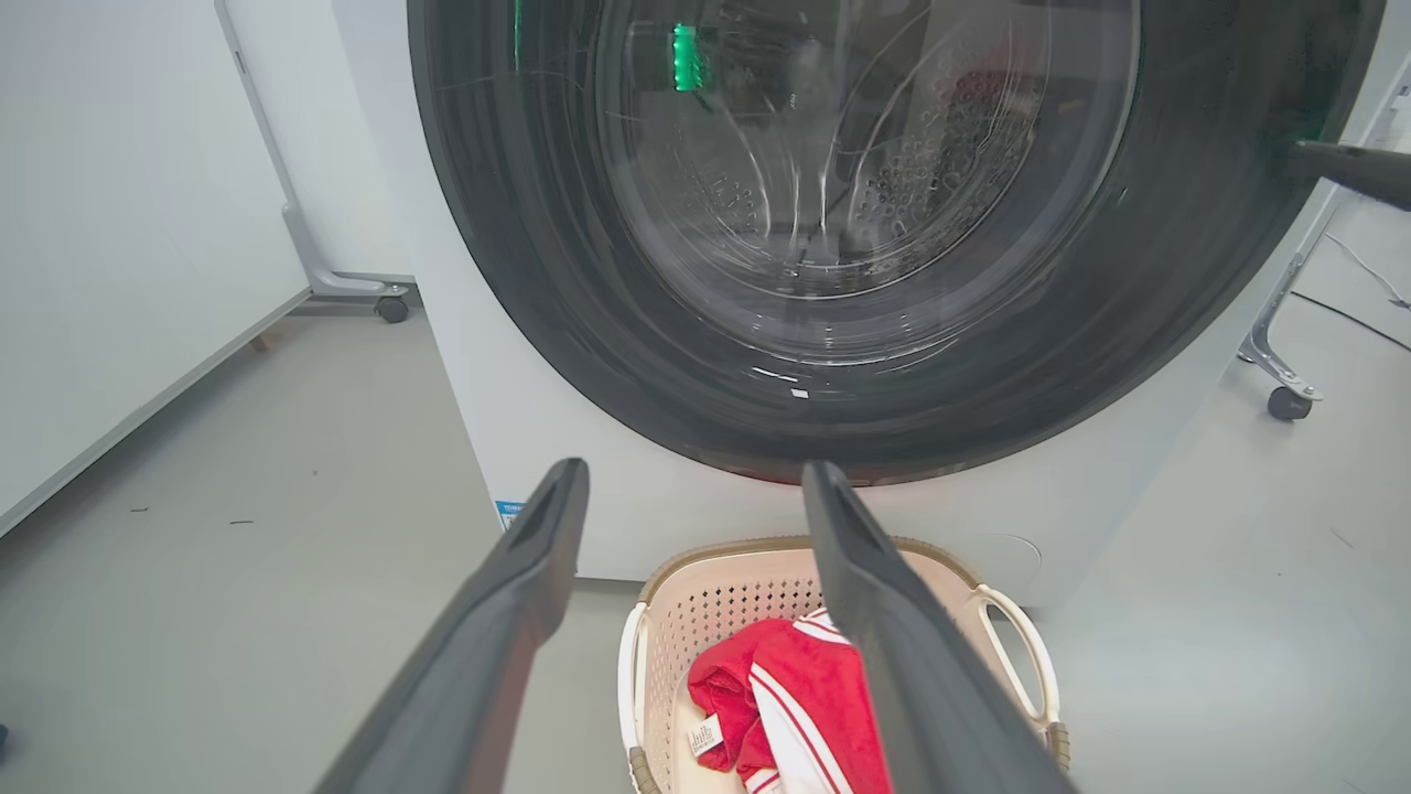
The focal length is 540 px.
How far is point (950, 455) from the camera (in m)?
0.374
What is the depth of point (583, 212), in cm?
33.3
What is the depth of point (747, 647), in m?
0.463
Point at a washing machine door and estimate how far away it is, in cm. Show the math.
Position in the image: (1102, 364)
Endpoints: (465, 242), (1277, 242)
Apparent size = 1277 - 465 = 812 px
Actual size ≈ 45.4 cm
Depth = focal length · actual size / apparent size = 540 · 45.4 / 812 = 30.2 cm
